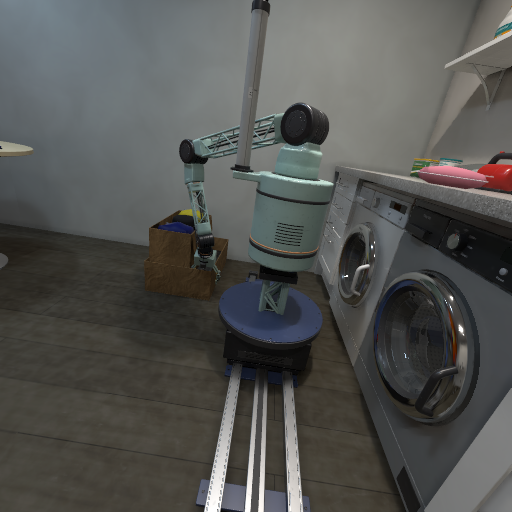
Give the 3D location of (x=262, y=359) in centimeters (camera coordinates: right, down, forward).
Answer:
(2.8, 44.8, 111.1)

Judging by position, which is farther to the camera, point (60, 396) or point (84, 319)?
point (84, 319)

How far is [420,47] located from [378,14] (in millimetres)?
343

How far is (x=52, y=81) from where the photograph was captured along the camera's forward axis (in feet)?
6.159

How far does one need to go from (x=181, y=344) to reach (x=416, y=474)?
1.002 metres

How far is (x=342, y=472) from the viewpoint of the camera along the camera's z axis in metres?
0.844

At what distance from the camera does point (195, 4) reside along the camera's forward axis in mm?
1660

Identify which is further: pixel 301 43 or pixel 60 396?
pixel 301 43

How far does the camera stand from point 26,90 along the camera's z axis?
1910 mm

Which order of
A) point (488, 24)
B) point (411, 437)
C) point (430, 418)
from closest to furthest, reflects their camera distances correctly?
point (430, 418) < point (411, 437) < point (488, 24)

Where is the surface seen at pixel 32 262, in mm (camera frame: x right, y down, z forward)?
(-1547, 45, 1778)

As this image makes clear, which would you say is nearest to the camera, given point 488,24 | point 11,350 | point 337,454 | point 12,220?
point 337,454

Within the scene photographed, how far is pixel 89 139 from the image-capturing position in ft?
6.593

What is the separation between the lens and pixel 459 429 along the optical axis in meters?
0.621

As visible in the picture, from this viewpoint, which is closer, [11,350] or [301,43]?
[11,350]

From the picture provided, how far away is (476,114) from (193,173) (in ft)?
5.326

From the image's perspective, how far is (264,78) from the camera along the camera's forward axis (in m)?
1.784

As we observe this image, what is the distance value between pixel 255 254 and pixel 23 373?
40.23 inches

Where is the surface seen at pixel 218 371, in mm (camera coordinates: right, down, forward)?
(-168, 516, 1149)

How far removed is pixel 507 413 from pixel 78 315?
165.8 centimetres

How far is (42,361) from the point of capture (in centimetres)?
106.8

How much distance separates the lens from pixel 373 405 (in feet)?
3.366

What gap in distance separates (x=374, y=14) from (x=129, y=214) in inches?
88.84
